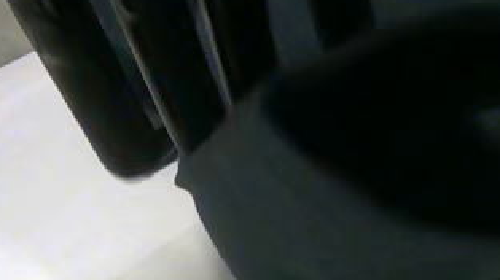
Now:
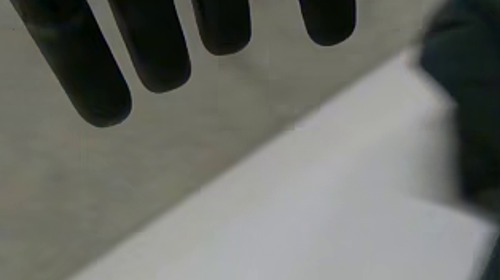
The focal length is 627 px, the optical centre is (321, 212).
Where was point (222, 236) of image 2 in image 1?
out of view
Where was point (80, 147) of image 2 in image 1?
out of view
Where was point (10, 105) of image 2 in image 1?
out of view
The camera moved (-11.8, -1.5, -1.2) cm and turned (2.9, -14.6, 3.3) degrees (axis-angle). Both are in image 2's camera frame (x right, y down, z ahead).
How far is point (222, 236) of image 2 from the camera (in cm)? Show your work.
In image 1: out of view, so can't triangulate
Depth by eye ≈ 60.9 cm
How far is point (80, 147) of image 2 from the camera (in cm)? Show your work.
In image 1: out of view, so can't triangulate
Depth by eye ≈ 67.9 cm
